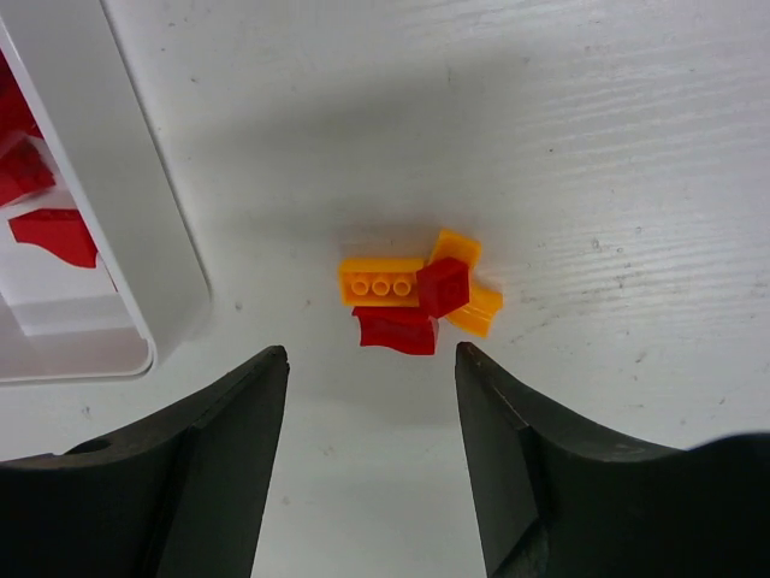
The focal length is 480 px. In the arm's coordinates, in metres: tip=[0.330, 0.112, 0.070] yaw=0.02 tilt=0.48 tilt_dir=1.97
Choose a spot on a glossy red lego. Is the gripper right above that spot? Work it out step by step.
Glossy red lego: at (404, 330)
Where the gripper would land: (391, 305)
Gap right in the image ≈ 0.005 m
Gap up in the image ≈ -0.009 m
Image right, in the arm's axes = (cos(yaw), sin(yaw)) = (cos(0.02), sin(0.02)) = (1.000, 0.020)
Image up, in the arm's axes = (-sin(yaw), cos(yaw)) = (-0.020, 1.000)
Move = gap right * image right + gap up * image up = 0.005 * (1.000, 0.020) + (-0.009) * (-0.020, 1.000) = (0.005, -0.009) m
New position = tip + move = (0.330, 0.112) + (0.005, -0.009) = (0.335, 0.103) m
Distance to move = sqrt(0.005^2 + (-0.009)^2) = 0.010 m
Lined up (within 0.02 m)? 0.010 < 0.02, so yes
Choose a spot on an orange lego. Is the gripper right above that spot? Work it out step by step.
Orange lego: at (369, 282)
Where the gripper would land: (391, 305)
Gap right in the image ≈ -0.009 m
Gap up in the image ≈ 0.008 m
Image right, in the arm's axes = (cos(yaw), sin(yaw)) = (cos(0.02), sin(0.02)) = (1.000, 0.020)
Image up, in the arm's axes = (-sin(yaw), cos(yaw)) = (-0.020, 1.000)
Move = gap right * image right + gap up * image up = -0.009 * (1.000, 0.020) + 0.008 * (-0.020, 1.000) = (-0.009, 0.008) m
New position = tip + move = (0.330, 0.112) + (-0.009, 0.008) = (0.321, 0.120) m
Distance to move = sqrt((-0.009)^2 + 0.008^2) = 0.012 m
Lined up (within 0.02 m)? 0.012 < 0.02, so yes
